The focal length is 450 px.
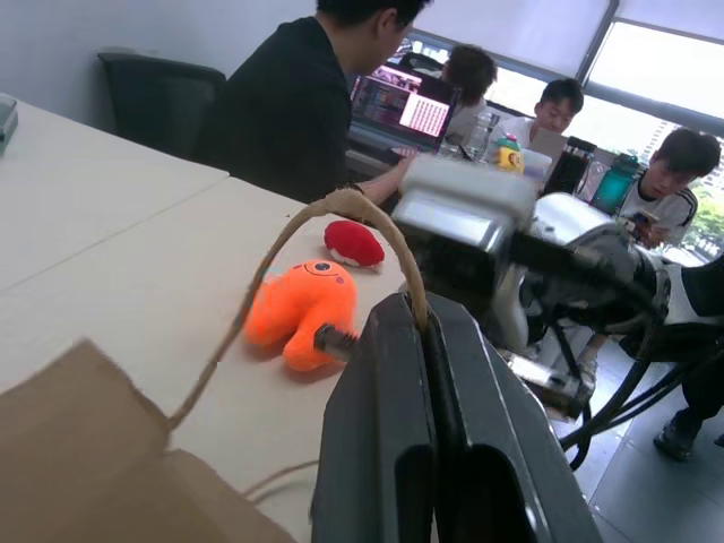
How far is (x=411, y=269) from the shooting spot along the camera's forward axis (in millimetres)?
84

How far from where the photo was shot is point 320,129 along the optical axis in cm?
89.7

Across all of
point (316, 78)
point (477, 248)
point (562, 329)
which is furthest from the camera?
point (316, 78)

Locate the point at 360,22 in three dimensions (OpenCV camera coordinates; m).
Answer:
(-0.001, -0.517, 0.911)

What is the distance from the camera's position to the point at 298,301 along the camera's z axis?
0.384 metres

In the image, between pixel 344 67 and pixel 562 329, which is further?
pixel 344 67

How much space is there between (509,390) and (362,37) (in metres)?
1.004

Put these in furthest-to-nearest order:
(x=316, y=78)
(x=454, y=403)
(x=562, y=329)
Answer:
(x=316, y=78)
(x=562, y=329)
(x=454, y=403)

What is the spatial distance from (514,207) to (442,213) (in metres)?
0.028

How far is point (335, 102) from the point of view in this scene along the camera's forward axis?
35.36 inches

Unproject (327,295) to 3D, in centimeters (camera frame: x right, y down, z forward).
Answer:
(-2.9, 1.9, 39.0)

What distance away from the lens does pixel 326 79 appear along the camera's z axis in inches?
34.71

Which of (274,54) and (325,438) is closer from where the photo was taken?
(325,438)

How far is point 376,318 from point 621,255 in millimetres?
251

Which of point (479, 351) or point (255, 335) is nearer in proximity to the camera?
point (479, 351)

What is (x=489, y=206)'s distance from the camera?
0.544 feet

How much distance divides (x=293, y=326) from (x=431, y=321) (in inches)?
12.34

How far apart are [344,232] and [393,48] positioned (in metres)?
0.603

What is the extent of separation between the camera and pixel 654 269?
29.2 cm

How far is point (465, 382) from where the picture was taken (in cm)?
6.4

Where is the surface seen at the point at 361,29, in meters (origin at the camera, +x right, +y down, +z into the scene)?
(0.001, -0.506, 0.920)

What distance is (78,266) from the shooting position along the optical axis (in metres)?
0.422
